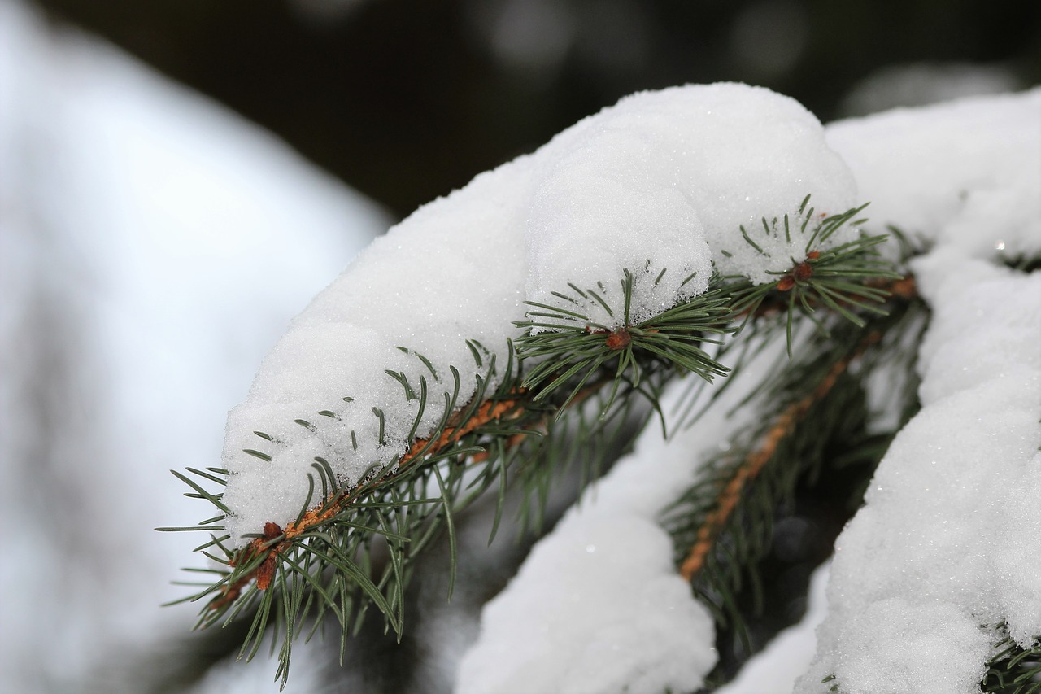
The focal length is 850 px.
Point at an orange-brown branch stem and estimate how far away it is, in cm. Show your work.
Location: (346, 498)
Opposite edges: (209, 604), (521, 389)
Apparent size = √((521 - 209)² + (604 - 389)²) = 379 px
True size ≈ 8.1 cm
Depth = focal length · true size / apparent size = 850 · 8.1 / 379 = 18.2 cm
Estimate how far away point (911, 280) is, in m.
0.25
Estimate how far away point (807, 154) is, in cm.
20.0
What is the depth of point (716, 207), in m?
0.20
